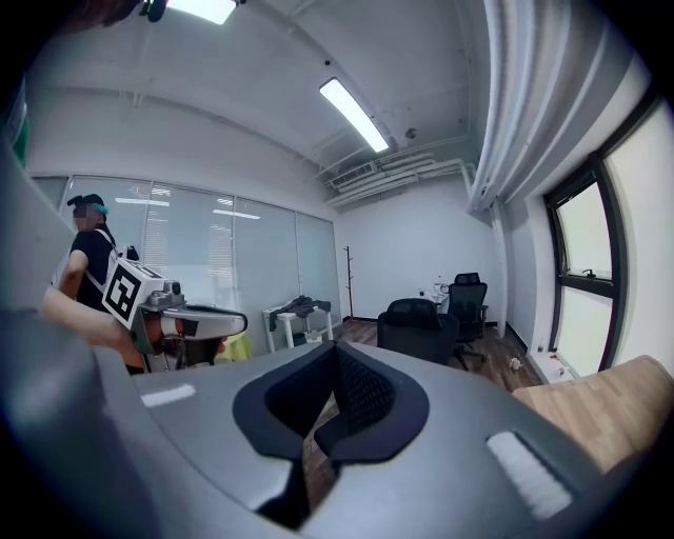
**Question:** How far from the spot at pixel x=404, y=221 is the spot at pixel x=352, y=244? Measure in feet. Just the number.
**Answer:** 4.0

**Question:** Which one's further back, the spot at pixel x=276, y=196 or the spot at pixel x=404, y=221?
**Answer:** spot at pixel x=404, y=221

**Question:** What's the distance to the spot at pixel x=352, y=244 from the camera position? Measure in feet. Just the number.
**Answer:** 11.6

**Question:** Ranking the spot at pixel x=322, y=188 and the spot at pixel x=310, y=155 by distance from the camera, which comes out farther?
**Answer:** spot at pixel x=322, y=188

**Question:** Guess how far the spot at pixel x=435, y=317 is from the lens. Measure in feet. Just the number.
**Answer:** 2.5

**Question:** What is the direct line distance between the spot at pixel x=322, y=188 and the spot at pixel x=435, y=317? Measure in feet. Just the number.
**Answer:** 10.9

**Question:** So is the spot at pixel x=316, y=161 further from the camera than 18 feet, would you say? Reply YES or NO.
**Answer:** NO

